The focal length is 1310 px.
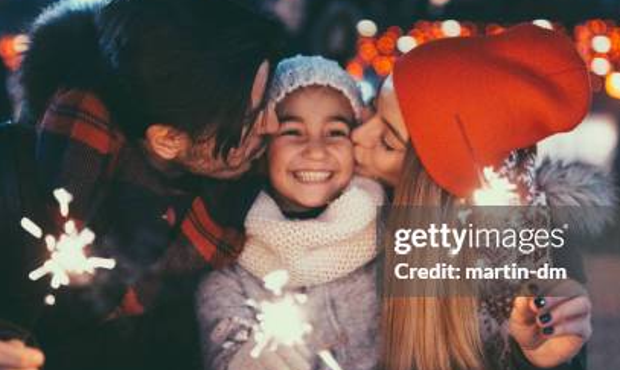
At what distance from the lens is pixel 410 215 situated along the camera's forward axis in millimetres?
3068

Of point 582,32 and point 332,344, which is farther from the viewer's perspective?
point 582,32

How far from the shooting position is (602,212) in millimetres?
3246

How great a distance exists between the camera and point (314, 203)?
10.3 ft

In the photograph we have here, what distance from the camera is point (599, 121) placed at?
15981 mm

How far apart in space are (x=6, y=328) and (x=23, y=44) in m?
0.92

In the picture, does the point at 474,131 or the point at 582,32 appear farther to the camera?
the point at 582,32

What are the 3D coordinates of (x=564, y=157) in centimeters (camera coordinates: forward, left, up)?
(338, -65, 7)

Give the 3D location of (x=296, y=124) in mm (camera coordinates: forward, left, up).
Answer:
(3220, 34, 150)

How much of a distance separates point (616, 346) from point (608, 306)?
0.36m

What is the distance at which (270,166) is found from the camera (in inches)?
125

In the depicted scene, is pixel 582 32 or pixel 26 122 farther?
pixel 582 32

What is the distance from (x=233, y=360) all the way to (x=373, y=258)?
43 centimetres

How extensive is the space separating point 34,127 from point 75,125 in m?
0.16

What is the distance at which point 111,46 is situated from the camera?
285cm

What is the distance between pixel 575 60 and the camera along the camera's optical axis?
3124 millimetres

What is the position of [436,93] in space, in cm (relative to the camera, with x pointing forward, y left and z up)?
(307, -30, 21)

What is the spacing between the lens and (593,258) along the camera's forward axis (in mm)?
4159

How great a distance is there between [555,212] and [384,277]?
46 cm

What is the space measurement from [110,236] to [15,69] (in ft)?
1.69

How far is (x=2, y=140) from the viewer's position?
2785 mm
